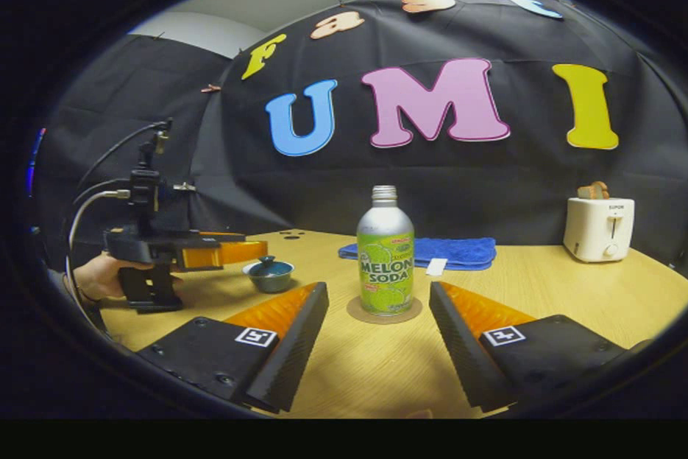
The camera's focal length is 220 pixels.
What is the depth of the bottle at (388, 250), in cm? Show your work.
True size ≈ 6.1 cm
Edge pixels: (357, 250), (413, 250)
Size in pixels = 413 − 357 = 56 px
Distance = focal length × true size ÷ size in pixels = 220 × 6.1 ÷ 56 = 24.0 cm
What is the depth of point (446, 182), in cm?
54.0
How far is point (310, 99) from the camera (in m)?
0.62
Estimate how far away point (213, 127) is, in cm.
61.5
